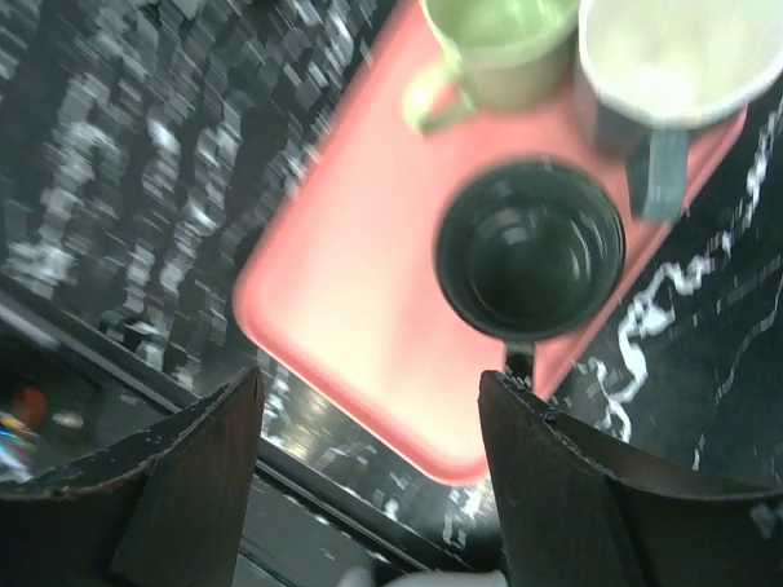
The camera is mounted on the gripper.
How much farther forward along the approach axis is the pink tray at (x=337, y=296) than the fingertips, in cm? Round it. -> Along where the gripper points, the separation between its tips and the pink tray at (x=337, y=296) is 16 centimeters.
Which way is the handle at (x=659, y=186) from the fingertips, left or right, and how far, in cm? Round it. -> The TCP must translate sideways to align with the handle at (x=659, y=186), by 12 centimeters right.
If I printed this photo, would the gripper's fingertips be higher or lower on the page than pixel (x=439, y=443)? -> The gripper's fingertips are higher in the photo.
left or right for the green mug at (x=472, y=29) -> The lateral correction needed for the green mug at (x=472, y=29) is to the right.
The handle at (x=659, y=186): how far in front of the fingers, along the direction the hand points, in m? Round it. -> For the fingertips to be even with the handle at (x=659, y=186), the arm must advance 0.09 meters.
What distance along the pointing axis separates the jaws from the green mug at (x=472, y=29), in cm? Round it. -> The remaining forward travel before the fingers are even with the green mug at (x=472, y=29) is 25 centimeters.
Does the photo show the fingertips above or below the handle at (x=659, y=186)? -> The fingertips appear below the handle at (x=659, y=186) in the photo.
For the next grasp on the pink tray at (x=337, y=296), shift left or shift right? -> In the photo, the pink tray at (x=337, y=296) is found to the left of the gripper.
